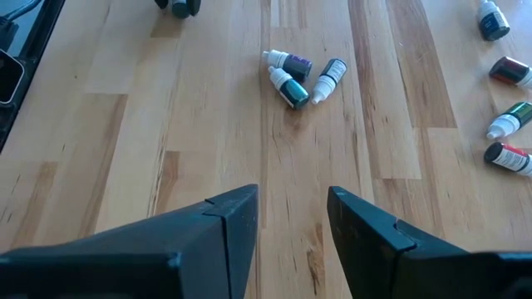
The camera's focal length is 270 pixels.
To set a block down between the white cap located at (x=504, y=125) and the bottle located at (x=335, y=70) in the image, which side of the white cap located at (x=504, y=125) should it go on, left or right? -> left
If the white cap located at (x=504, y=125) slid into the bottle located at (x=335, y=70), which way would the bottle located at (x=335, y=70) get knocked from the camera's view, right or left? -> left
